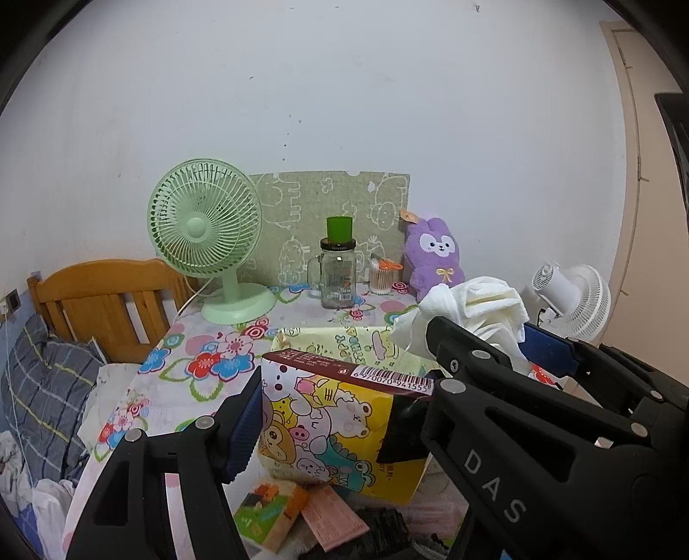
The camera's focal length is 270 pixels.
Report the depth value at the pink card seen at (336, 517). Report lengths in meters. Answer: 0.162
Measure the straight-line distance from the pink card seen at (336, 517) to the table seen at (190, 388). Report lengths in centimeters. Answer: 28.8
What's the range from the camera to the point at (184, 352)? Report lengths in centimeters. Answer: 41.0
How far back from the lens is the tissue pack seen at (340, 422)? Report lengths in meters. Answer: 0.089
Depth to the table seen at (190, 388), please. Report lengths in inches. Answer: 13.1
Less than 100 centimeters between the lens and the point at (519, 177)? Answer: Yes
